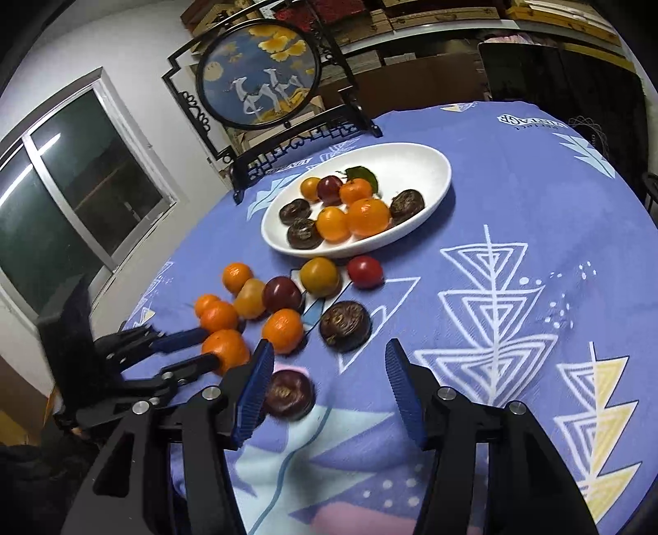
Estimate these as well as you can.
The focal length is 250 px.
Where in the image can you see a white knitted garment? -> not in this picture
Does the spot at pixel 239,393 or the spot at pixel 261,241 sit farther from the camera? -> the spot at pixel 261,241
